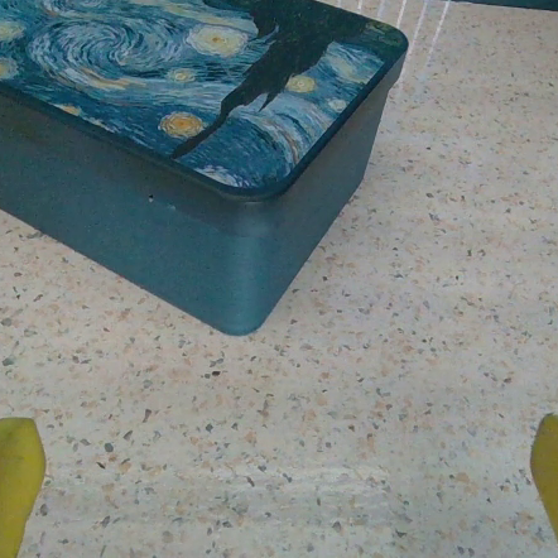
In the gripper's forward direction, the gap from the tips to the box at (162, 116) measures 3.4 inches.
Lining my fingers up with the box at (162, 116) takes a sideways move of 1.5 inches left.
